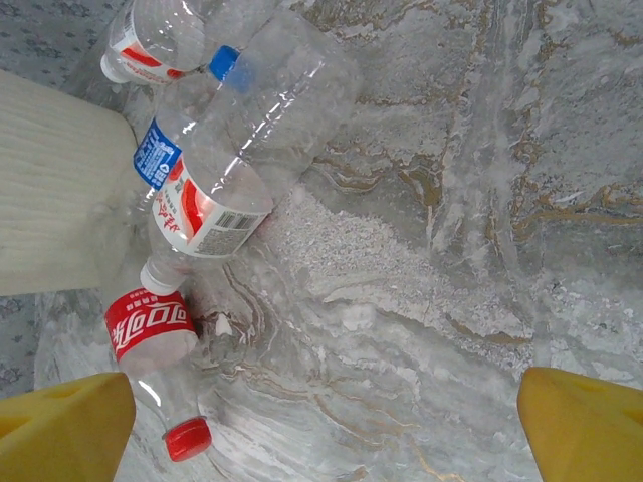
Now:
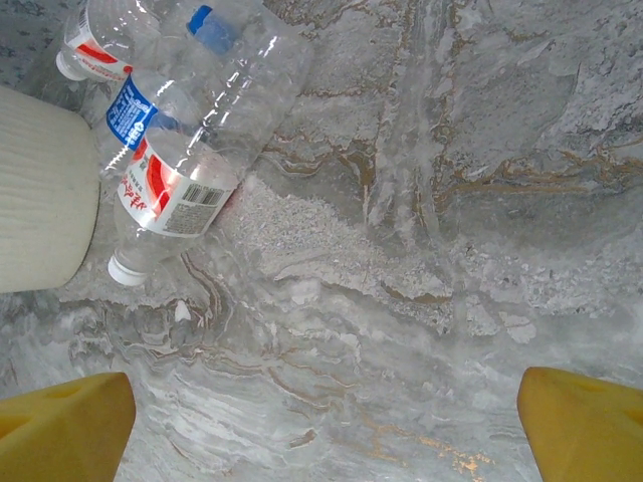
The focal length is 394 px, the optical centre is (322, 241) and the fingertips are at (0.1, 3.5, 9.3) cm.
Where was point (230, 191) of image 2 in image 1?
[264, 215]
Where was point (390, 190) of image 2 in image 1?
[459, 212]
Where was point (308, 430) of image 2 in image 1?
[359, 467]
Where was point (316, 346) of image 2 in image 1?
[370, 378]
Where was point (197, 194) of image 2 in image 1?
[230, 220]
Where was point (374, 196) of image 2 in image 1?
[440, 218]
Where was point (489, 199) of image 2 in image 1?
[583, 230]
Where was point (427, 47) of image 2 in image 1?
[508, 52]
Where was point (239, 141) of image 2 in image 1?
[279, 166]
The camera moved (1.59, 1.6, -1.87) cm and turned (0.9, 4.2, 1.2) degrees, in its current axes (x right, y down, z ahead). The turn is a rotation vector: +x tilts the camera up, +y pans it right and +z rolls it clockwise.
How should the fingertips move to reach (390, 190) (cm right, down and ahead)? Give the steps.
Same point in image 1: (459, 212)
Lens distortion: small
Corrected for the turn = (459, 212) rotated by (-0.9, -4.2, -1.2) degrees = (427, 216)
Disparity in x = 427 - 390 = 37 px
Pixels from centre = 427 - 322 = 105 px
Depth = (focal length × move right - pixels from centre × move ahead) / disparity = (394 × 1.59 - 105 × (-1.87)) / 37 = (626.46 - (-196.35)) / 37 = 822.81 / 37 = 22.2 cm
Right of the camera = (x - centre x) × depth / focal length = (390 - 322) × 22.2 / 394 = 3.8 cm
Down from the camera = (y - centre y) × depth / focal length = (190 - 241) × 22.2 / 394 = -2.9 cm
Offset = (right, down, depth) - fingertips = (3.8, -2.9, 22.2) - (0.1, 3.5, 9.3) = (3.7, -6.4, 12.9) cm
Is that point where the fingertips would close? no
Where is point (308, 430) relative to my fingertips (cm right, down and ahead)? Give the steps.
Same point in image 1: (359, 467)
Lens distortion: small
Corrected for the turn = (359, 467) rotated by (-0.9, -4.2, -1.2) degrees = (335, 474)
Disparity in y = 474 - 430 = 44 px
Pixels from centre = 474 - 241 = 233 px
Depth = (focal length × move down - pixels from centre × move ahead) / disparity = (394 × 1.6 - 233 × (-1.87)) / 44 = (630.4 - (-435.71)) / 44 = 1066.11 / 44 = 24.2 cm
Right of the camera = (x - centre x) × depth / focal length = (308 - 322) × 24.2 / 394 = -0.9 cm
Down from the camera = (y - centre y) × depth / focal length = (430 - 241) × 24.2 / 394 = 11.6 cm
Offset = (right, down, depth) - fingertips = (-0.9, 11.6, 24.2) - (0.1, 3.5, 9.3) = (-1.0, 8.1, 14.9) cm
Is that point where the fingertips would close? no
